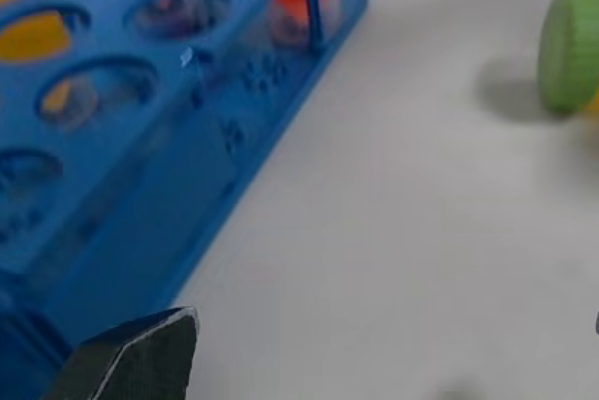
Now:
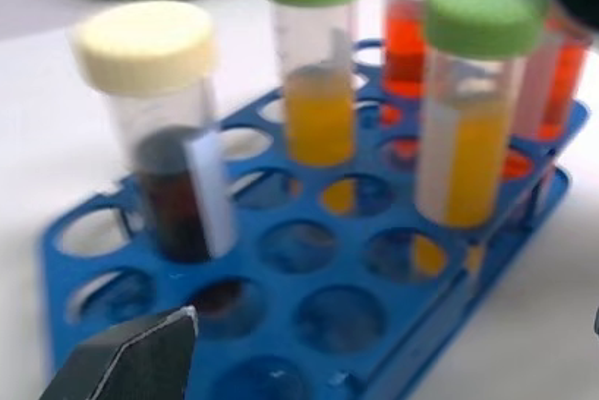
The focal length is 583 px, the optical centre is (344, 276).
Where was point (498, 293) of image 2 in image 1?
[291, 137]
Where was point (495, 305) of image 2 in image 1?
[288, 151]
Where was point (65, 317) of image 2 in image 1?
out of view
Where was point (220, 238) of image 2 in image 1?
out of view
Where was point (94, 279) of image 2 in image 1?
out of view
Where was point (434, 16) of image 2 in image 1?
out of view
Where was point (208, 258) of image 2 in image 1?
out of view
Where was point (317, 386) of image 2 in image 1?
out of view
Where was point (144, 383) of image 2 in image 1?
on the gripper
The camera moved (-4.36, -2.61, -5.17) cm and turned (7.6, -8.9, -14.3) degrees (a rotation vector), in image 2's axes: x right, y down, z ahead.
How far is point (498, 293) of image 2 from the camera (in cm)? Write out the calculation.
Same point in image 1: (291, 137)
Lens distortion: small
Without the rotation = (291, 137) rotated by (-7.6, 8.9, 14.3) degrees = (407, 218)
Parallax in x = 407 - 498 = -91 px
Pixels from centre = 407 - 344 = 63 px
Depth = (focal length · move right - pixels from centre · move ahead) / parallax = (583 · (-4.36) - 63 · (-5.17)) / (-91) = (-2541.88 - (-325.71)) / (-91) = -2216.17 / (-91) = 24.4 cm
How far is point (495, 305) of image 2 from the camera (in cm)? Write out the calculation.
Same point in image 1: (288, 151)
Lens distortion: small
Without the rotation = (288, 151) rotated by (-7.6, 8.9, 14.3) degrees = (401, 231)
Parallax in x = 401 - 495 = -94 px
Pixels from centre = 401 - 344 = 57 px
Depth = (focal length · move right - pixels from centre · move ahead) / parallax = (583 · (-4.36) - 57 · (-5.17)) / (-94) = (-2541.88 - (-294.69)) / (-94) = -2247.19 / (-94) = 23.9 cm
